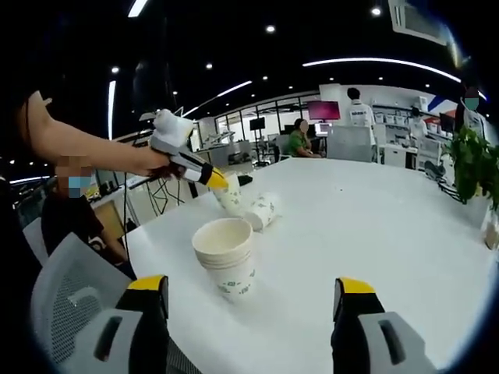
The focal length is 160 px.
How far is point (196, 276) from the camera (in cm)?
26.2
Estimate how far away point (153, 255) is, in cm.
32.7
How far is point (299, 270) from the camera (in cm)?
24.5
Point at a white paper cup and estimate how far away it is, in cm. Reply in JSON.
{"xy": [229, 198], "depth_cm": 37.3}
